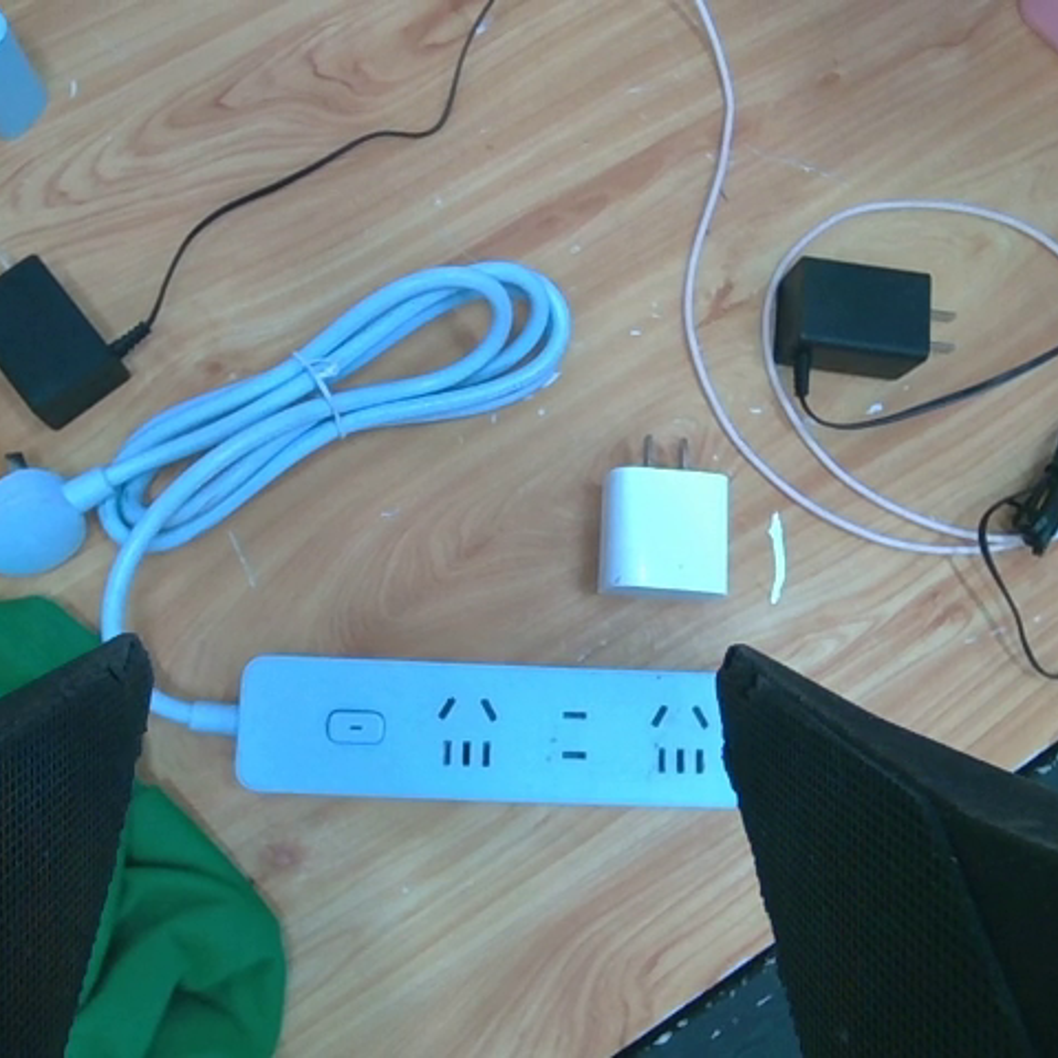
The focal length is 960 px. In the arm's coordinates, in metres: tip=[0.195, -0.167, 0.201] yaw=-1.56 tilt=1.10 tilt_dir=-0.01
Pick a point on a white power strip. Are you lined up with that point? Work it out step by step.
White power strip: at (360, 728)
Spot straight below the gripper: (414, 707)
Offset right in the image ~ -0.017 m
Offset up in the image ~ -0.007 m
Image right, in the arm's axes = (cos(yaw), sin(yaw)) = (cos(-1.56), sin(-1.56)) = (0.011, -1.000)
Image up, in the arm's axes = (-sin(yaw), cos(yaw)) = (1.000, 0.011)
Move = offset right * image right + offset up * image up = -0.017 * (0.011, -1.000) + (-0.007) * (1.000, 0.011) = (-0.007, 0.017) m
Target = tip + move = (0.195, -0.167) + (-0.007, 0.017) = (0.188, -0.150) m
Distance to move = sqrt((-0.007)**2 + 0.017**2) = 0.018 m
Lined up (within 0.02 m)? 0.018 < 0.02, so yes
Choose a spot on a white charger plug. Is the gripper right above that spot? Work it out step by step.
White charger plug: at (666, 501)
Spot straight below the gripper: (414, 707)
Offset right in the image ~ 0.084 m
Offset up in the image ~ 0.071 m
Image right, in the arm's axes = (cos(yaw), sin(yaw)) = (cos(-1.56), sin(-1.56)) = (0.011, -1.000)
Image up, in the arm's axes = (-sin(yaw), cos(yaw)) = (1.000, 0.011)
Move = offset right * image right + offset up * image up = 0.084 * (0.011, -1.000) + 0.071 * (1.000, 0.011) = (0.072, -0.083) m
Target = tip + move = (0.195, -0.167) + (0.072, -0.083) = (0.267, -0.250) m
Distance to move = sqrt(0.072**2 + (-0.083)**2) = 0.110 m
Lined up (within 0.02 m)? 0.110 >= 0.02, so no
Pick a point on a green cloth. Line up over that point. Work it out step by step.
Green cloth: at (186, 975)
Spot straight below the gripper: (414, 707)
Offset right in the image ~ -0.069 m
Offset up in the image ~ -0.083 m
Image right, in the arm's axes = (cos(yaw), sin(yaw)) = (cos(-1.56), sin(-1.56)) = (0.011, -1.000)
Image up, in the arm's axes = (-sin(yaw), cos(yaw)) = (1.000, 0.011)
Move = offset right * image right + offset up * image up = -0.069 * (0.011, -1.000) + (-0.083) * (1.000, 0.011) = (-0.084, 0.068) m
Target = tip + move = (0.195, -0.167) + (-0.084, 0.068) = (0.111, -0.099) m
Distance to move = sqrt((-0.084)**2 + 0.068**2) = 0.108 m
Lined up before the move (within 0.02 m)? 0.108 >= 0.02, so no
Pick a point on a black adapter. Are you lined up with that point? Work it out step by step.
Black adapter: at (56, 358)
Spot straight below the gripper: (414, 707)
Offset right in the image ~ -0.126 m
Offset up in the image ~ 0.115 m
Image right, in the arm's axes = (cos(yaw), sin(yaw)) = (cos(-1.56), sin(-1.56)) = (0.011, -1.000)
Image up, in the arm's axes = (-sin(yaw), cos(yaw)) = (1.000, 0.011)
Move = offset right * image right + offset up * image up = -0.126 * (0.011, -1.000) + 0.115 * (1.000, 0.011) = (0.114, 0.127) m
Target = tip + move = (0.195, -0.167) + (0.114, 0.127) = (0.309, -0.040) m
Distance to move = sqrt(0.114**2 + 0.127**2) = 0.171 m
Lined up (within 0.02 m)? 0.171 >= 0.02, so no
